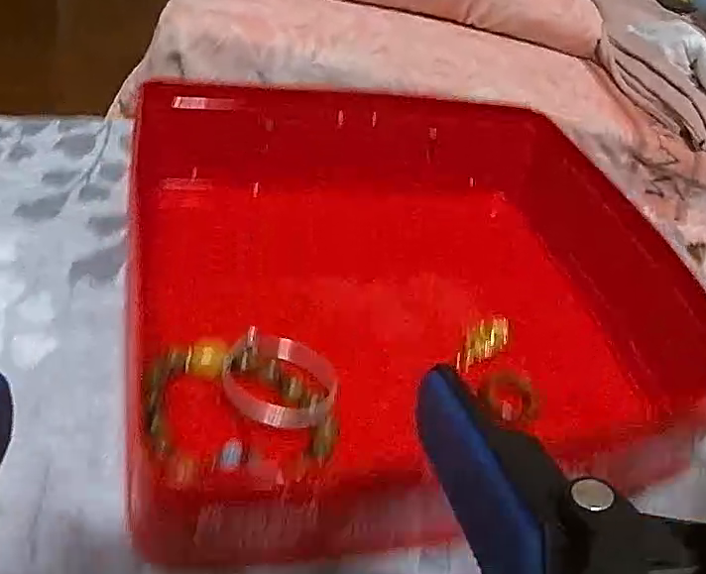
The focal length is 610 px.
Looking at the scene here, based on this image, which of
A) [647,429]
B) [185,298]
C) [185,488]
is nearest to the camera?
[185,488]

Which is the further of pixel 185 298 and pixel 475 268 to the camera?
pixel 475 268

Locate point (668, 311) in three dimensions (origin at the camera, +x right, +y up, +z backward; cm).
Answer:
(15.8, -1.7, -27.4)

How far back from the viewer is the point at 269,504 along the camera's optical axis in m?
0.15

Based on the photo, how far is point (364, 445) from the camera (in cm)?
23.4

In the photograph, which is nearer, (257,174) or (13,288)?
(13,288)

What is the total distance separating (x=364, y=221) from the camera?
1.142ft

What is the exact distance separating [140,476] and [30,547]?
6.8 cm

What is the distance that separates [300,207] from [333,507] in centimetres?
21.6

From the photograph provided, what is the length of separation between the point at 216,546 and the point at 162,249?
168 millimetres

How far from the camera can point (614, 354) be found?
0.31 metres

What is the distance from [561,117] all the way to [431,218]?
50.0 cm

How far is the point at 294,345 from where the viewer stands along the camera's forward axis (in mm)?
251

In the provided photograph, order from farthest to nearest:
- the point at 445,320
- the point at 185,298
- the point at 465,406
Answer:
1. the point at 445,320
2. the point at 185,298
3. the point at 465,406

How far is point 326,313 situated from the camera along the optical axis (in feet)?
0.94

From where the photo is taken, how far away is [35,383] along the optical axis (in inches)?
8.37

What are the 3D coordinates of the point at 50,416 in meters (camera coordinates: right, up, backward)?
(-0.110, -0.052, -0.205)

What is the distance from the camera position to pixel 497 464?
8.9 centimetres

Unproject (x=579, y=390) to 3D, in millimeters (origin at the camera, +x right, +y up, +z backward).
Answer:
(113, -52, -285)

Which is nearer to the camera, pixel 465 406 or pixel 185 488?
pixel 465 406

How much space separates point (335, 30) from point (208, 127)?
1.748ft

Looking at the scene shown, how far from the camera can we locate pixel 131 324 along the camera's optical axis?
0.17m
